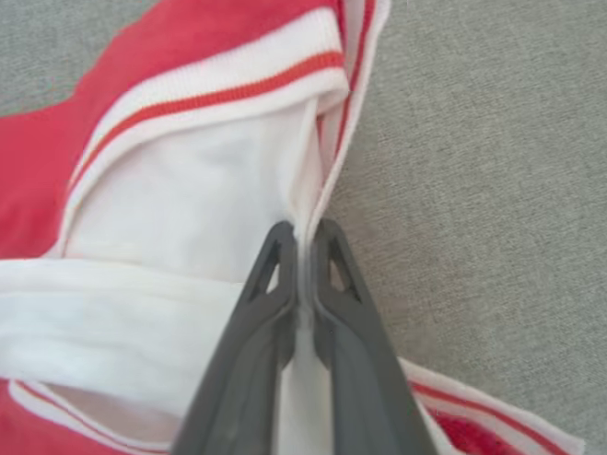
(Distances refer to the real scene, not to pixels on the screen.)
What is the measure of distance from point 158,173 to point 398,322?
0.10 metres

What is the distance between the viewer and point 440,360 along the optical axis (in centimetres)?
16.1

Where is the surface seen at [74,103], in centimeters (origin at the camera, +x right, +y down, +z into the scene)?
(-9.0, -4.9, 17.8)

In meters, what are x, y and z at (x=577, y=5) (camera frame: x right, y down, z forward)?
(0.120, -0.097, 0.188)

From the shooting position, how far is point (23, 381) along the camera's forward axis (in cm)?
15.3

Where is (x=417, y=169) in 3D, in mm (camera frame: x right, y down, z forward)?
(44, -23, 172)

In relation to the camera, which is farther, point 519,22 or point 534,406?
point 519,22

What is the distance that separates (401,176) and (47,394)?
0.15 m

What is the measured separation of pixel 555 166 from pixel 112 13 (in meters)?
0.19

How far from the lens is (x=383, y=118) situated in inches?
6.94

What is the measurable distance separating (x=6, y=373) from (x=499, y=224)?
0.18m

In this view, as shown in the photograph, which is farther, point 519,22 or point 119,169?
point 519,22

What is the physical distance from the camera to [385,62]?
18.1cm

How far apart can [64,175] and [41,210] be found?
0.01 m

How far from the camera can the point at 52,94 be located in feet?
0.59

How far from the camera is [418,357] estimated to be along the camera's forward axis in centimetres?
16.1

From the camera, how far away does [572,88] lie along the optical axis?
179 mm

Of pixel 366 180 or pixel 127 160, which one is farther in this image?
pixel 366 180

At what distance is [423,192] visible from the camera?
0.17 m

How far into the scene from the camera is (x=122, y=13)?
18.9 cm

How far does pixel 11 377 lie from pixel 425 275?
148 millimetres
